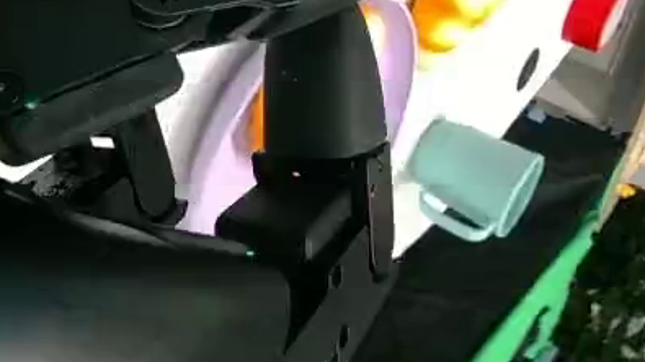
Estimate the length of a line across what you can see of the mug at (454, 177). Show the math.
Physical size ~ 11.3 cm
Edges: (410, 160), (526, 206)
Apparent size = sqrt((526 - 410)**2 + (206 - 160)**2) = 125 px
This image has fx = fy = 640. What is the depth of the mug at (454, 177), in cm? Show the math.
Distance = focal length * physical size / apparent size = 640 * 11.3 / 125 = 57.9 cm
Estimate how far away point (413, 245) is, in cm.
103.0
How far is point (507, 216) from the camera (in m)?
0.563
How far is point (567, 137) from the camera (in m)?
1.192
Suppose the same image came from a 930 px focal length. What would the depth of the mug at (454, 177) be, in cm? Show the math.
Distance = focal length * physical size / apparent size = 930 * 11.3 / 125 = 84.1 cm
